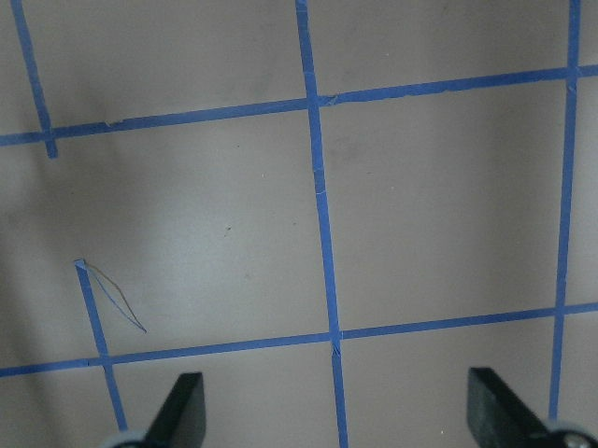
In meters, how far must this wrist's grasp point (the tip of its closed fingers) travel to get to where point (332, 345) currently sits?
0.31

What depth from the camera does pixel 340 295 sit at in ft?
1.47

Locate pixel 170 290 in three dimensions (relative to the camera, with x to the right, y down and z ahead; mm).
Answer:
(-133, 68, 444)

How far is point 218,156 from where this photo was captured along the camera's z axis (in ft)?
1.34

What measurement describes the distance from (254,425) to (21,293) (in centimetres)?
28.4

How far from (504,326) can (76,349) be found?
45.5 centimetres

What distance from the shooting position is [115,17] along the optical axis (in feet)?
1.23

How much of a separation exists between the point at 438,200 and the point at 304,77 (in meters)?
0.17

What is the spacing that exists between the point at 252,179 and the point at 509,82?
0.25 meters

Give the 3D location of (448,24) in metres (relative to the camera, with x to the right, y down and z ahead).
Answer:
(0.130, -0.176, 0.382)

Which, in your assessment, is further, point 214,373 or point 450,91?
point 214,373

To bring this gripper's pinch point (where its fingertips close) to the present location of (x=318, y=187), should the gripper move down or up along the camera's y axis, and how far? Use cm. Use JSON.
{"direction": "up", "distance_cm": 9.3}

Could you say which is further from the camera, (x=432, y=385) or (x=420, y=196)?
(x=432, y=385)

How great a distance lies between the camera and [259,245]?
17.05 inches

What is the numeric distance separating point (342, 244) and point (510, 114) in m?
0.20

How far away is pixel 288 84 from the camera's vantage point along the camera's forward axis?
39.3cm

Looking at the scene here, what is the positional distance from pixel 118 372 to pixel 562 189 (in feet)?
1.62

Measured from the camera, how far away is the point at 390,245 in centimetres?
43.5

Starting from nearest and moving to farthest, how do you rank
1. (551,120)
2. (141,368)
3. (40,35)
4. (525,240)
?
(40,35)
(551,120)
(525,240)
(141,368)

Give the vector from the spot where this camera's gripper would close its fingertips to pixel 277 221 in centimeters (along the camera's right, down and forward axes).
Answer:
(-3.5, -6.0, 26.6)

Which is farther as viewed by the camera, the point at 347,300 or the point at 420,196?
the point at 347,300

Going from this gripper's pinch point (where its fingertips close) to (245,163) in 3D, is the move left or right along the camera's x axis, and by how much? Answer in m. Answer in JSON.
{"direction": "left", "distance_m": 0.064}

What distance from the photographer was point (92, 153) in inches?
16.00

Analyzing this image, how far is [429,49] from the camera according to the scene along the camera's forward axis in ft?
1.27

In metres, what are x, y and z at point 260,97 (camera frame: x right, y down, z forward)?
(-0.037, -0.115, 0.395)

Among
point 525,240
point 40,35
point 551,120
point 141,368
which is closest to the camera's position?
point 40,35

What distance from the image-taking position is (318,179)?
16.39 inches
